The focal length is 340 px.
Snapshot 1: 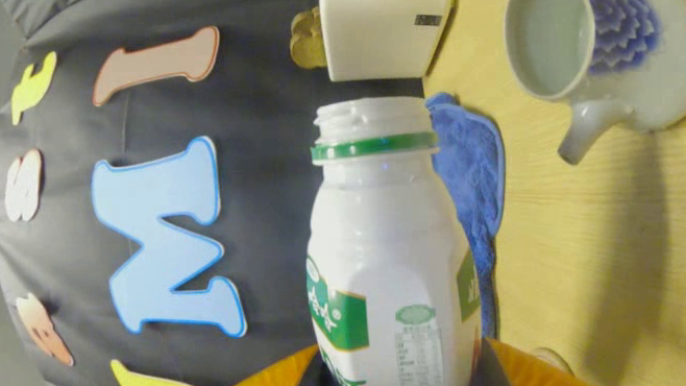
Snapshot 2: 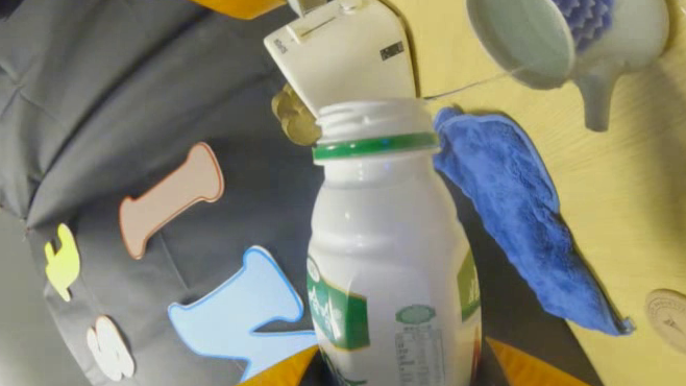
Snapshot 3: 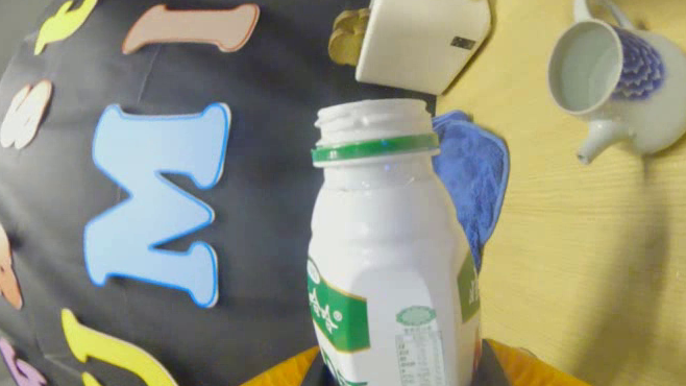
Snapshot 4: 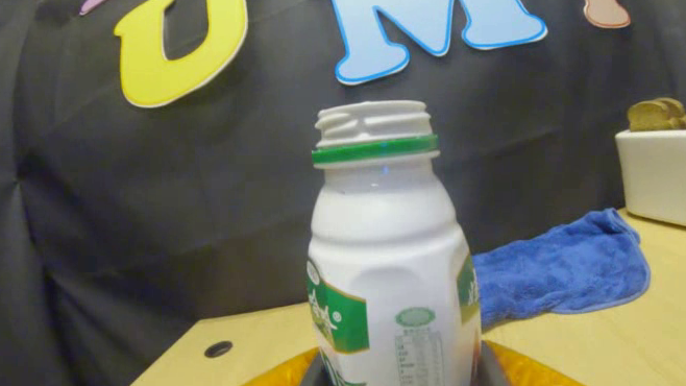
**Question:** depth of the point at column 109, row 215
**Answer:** about 60.3 cm

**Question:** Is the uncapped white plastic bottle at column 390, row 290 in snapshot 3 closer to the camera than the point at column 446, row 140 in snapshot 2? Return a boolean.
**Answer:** true

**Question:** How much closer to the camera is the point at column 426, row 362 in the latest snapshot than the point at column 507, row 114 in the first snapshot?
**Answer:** 18.4 cm

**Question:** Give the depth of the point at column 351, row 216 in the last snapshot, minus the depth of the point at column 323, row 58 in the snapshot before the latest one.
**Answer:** -44.1 cm

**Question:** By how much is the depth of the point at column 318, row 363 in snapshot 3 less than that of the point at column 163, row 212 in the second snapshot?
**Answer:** 49.5 cm

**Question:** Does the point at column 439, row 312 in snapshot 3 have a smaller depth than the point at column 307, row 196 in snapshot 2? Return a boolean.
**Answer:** true

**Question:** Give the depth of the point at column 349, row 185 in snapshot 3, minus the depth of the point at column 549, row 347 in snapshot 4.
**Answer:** -14.5 cm

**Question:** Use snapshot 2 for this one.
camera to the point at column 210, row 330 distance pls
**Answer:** about 56.0 cm

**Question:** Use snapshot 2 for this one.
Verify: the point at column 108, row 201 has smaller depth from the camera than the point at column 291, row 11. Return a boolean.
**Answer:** false

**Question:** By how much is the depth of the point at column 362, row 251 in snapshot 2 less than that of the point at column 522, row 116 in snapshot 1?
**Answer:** 15.9 cm

